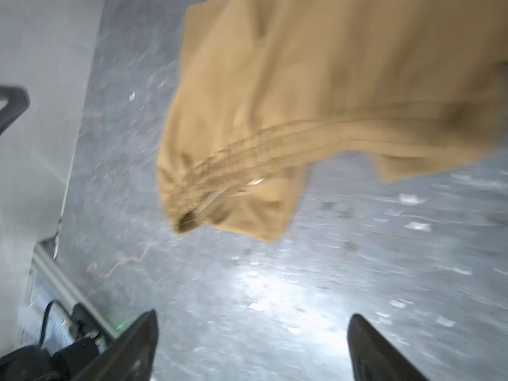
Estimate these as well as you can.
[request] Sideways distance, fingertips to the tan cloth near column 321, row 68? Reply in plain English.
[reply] The off-center distance of the tan cloth near column 321, row 68 from the gripper centerline is 5.8 centimeters right.
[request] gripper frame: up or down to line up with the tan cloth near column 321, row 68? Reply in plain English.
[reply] In gripper coordinates, the vertical direction toward the tan cloth near column 321, row 68 is up.
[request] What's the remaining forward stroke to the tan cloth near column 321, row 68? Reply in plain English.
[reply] The approach-axis offset between the TCP and the tan cloth near column 321, row 68 is 14.9 centimeters.
